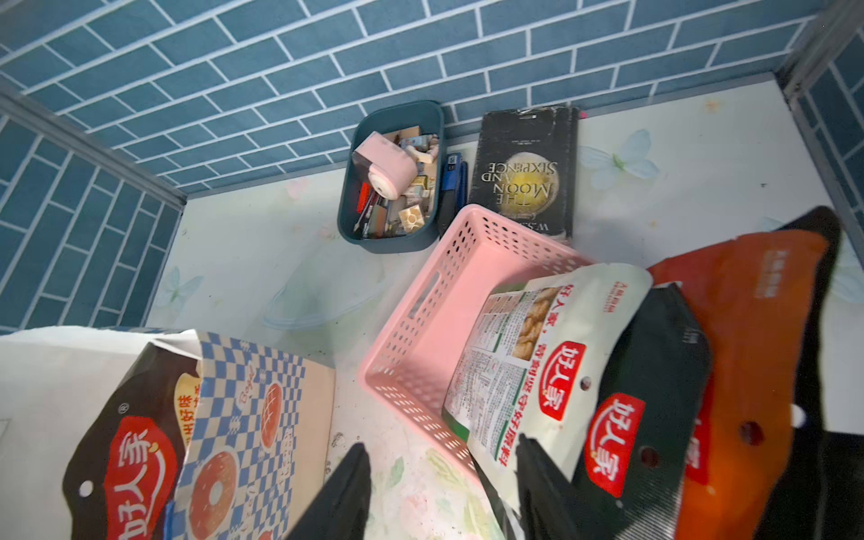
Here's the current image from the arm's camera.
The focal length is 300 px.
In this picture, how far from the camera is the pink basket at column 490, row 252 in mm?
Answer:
457
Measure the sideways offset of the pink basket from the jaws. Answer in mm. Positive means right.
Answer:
79
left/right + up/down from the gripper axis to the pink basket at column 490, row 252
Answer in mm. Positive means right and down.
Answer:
[79, 81]
